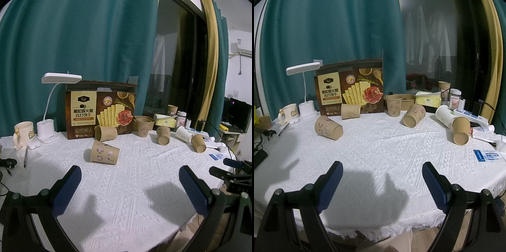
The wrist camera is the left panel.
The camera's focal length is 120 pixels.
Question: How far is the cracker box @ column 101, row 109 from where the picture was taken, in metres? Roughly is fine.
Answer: about 0.52 m

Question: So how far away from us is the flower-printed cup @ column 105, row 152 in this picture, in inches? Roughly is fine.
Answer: about 14 in

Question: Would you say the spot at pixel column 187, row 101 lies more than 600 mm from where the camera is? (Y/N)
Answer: Y

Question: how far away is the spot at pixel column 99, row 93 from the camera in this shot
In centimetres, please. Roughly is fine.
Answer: about 49 cm

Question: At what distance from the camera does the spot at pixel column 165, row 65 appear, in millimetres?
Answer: about 1374 mm

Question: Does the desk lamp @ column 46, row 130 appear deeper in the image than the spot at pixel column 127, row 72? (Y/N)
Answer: N

